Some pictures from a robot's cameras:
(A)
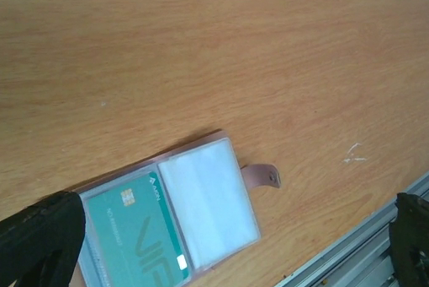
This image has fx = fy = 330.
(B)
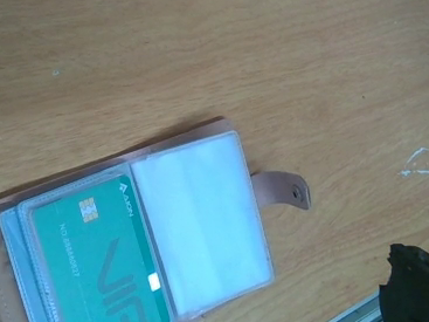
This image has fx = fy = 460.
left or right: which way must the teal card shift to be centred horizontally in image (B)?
right
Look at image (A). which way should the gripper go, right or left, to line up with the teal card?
left
